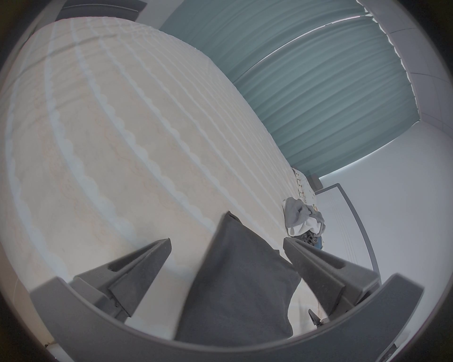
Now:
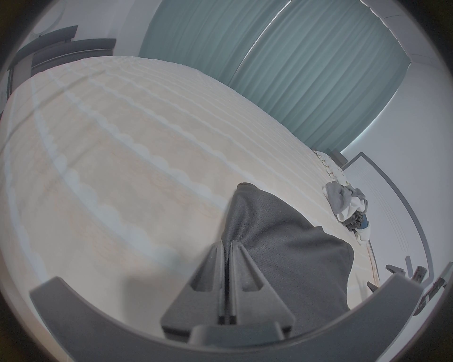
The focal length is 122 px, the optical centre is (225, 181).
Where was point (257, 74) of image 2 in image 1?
[265, 81]
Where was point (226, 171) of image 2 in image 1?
[173, 147]
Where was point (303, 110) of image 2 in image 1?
[296, 129]
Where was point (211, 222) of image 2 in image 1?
[136, 178]
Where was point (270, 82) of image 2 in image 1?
[274, 92]
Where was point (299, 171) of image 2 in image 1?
[262, 177]
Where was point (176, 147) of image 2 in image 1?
[138, 116]
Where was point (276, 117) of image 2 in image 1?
[269, 126]
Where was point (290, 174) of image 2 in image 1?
[247, 175]
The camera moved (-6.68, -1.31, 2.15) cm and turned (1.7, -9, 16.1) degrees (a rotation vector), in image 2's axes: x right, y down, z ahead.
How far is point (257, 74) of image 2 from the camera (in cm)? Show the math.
In image 1: (265, 81)
Lens distortion: too large to triangulate
Estimated depth ≈ 108.5 cm
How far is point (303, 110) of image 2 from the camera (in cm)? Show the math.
In image 1: (296, 129)
Lens distortion: too large to triangulate
Estimated depth ≈ 117.9 cm
